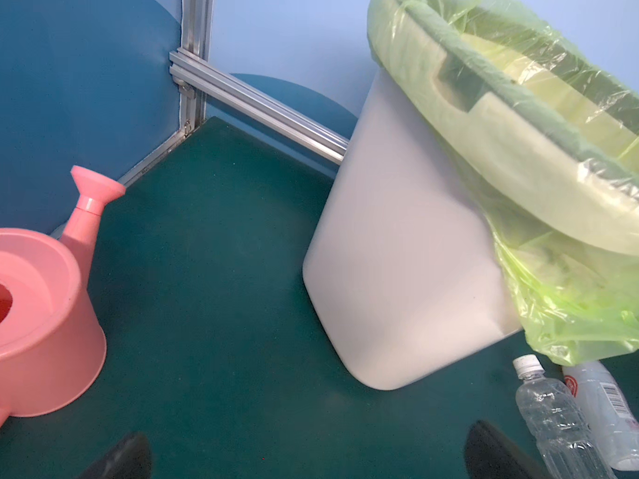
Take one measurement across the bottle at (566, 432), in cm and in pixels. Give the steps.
Physical size ≈ 6.5 cm
Edges: (538, 448), (585, 422)
Apparent size = √((585 - 538)² + (448 - 422)²) = 54 px
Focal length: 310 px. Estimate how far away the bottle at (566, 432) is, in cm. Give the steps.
Depth = focal length × physical size / apparent size = 310 × 6.5 / 54 = 37.3 cm
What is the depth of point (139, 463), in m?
0.08
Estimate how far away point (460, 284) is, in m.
0.21
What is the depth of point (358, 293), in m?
0.30
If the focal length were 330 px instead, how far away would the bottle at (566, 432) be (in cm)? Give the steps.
Depth = focal length × physical size / apparent size = 330 × 6.5 / 54 = 39.7 cm
